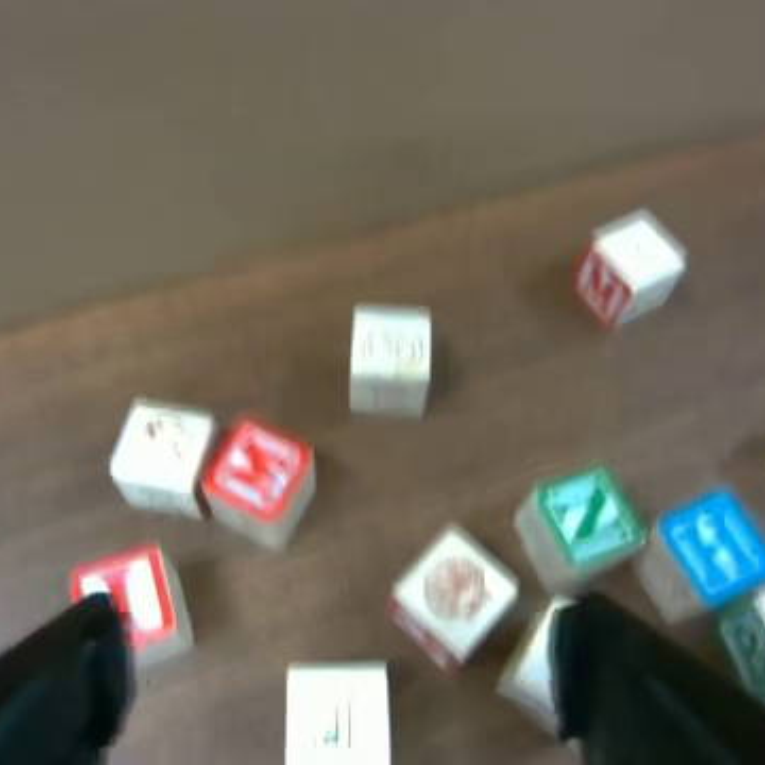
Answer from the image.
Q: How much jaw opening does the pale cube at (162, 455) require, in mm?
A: about 32 mm
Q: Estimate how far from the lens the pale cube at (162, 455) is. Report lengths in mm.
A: about 243 mm
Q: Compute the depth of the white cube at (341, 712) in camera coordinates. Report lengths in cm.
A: about 20.2 cm
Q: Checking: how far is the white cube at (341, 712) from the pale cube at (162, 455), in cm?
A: about 10.4 cm
